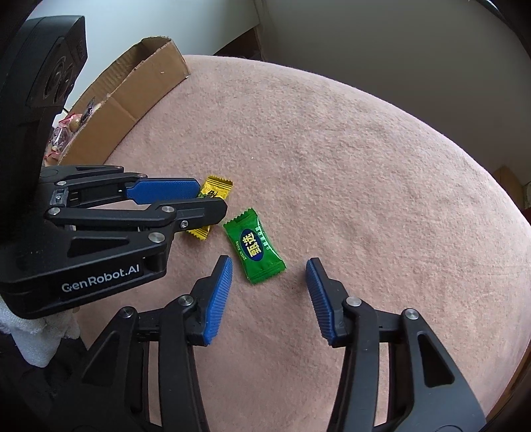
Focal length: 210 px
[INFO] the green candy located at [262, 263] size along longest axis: 2 inches
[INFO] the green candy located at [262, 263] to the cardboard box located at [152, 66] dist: 10 inches
